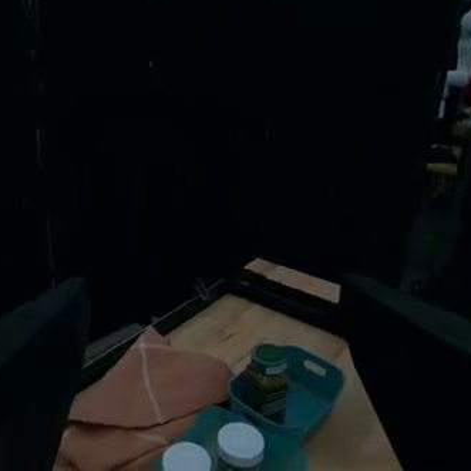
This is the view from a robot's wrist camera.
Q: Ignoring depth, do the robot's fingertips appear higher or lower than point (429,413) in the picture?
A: Higher.
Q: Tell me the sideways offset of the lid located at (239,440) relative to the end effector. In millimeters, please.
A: Right 52 mm.
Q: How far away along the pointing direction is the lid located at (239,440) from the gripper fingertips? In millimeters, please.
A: 248 mm.
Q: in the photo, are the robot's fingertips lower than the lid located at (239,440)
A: No.
